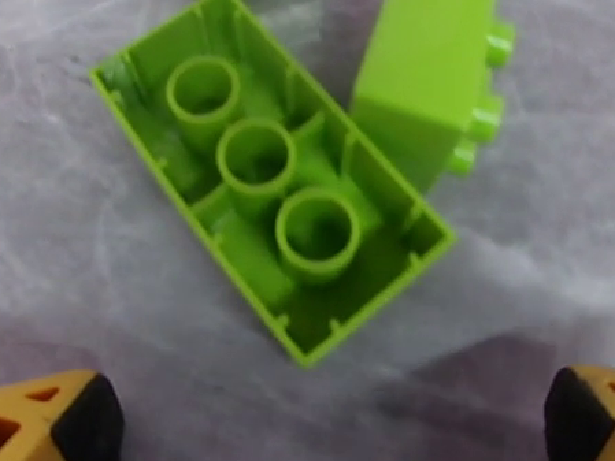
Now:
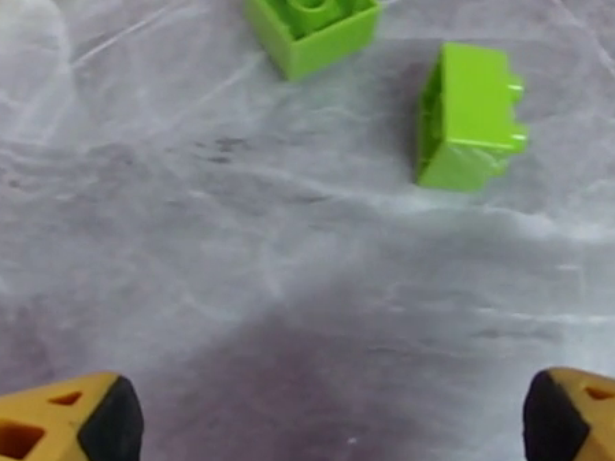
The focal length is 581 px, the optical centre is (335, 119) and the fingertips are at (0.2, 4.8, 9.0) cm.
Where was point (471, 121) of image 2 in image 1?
[410, 68]
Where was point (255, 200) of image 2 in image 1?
[112, 139]
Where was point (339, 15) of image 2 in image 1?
out of view
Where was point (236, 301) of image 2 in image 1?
[53, 264]
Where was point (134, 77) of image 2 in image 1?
out of view
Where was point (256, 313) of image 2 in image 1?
[72, 287]
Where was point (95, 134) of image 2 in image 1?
out of view
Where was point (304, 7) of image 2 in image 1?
out of view
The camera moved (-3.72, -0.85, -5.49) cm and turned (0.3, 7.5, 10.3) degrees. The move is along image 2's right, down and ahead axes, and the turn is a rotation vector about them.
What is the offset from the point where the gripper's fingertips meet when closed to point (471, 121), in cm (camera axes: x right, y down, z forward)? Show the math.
Same point in image 1: (410, 68)
Lens distortion: small
With the camera's turn undone = (410, 68) rotated by (-0.3, -7.5, -10.3) degrees = (324, 66)
Disparity in x = 324 - 471 = -147 px
Pixels from centre = 324 - 335 = -11 px
Depth = (focal length * move right - pixels from centre * move ahead) / disparity = (581 * (-3.72) - (-11) * (-5.49)) / (-147) = (-2161.32 - 60.39) / (-147) = -2221.71 / (-147) = 15.1 cm
Right of the camera = (x - centre x) * depth / focal length = (471 - 335) * 15.1 / 581 = 3.5 cm
Down from the camera = (y - centre y) * depth / focal length = (121 - 119) * 15.1 / 581 = 0.1 cm
From the fingertips = (right, down, depth) - fingertips = (3.5, 0.1, 15.1) - (0.2, 4.8, 9.0) = (3.3, -4.7, 6.1) cm
Is that point where the fingertips would close? no
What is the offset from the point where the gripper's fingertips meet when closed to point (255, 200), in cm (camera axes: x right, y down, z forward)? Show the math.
Same point in image 1: (112, 139)
Lens distortion: small
With the camera's turn undone = (112, 139) rotated by (-0.3, -7.5, -10.3) degrees = (28, 192)
Disparity in x = 28 - 255 = -227 px
Pixels from centre = 28 - 335 = -307 px
Depth = (focal length * move right - pixels from centre * move ahead) / disparity = (581 * (-3.72) - (-307) * (-5.49)) / (-227) = (-2161.32 - 1685.43) / (-227) = -3846.75 / (-227) = 16.9 cm
Right of the camera = (x - centre x) * depth / focal length = (255 - 335) * 16.9 / 581 = -2.3 cm
Down from the camera = (y - centre y) * depth / focal length = (200 - 119) * 16.9 / 581 = 2.4 cm
From the fingertips = (right, down, depth) - fingertips = (-2.3, 2.4, 16.9) - (0.2, 4.8, 9.0) = (-2.5, -2.4, 7.9) cm
Is that point where the fingertips would close? no
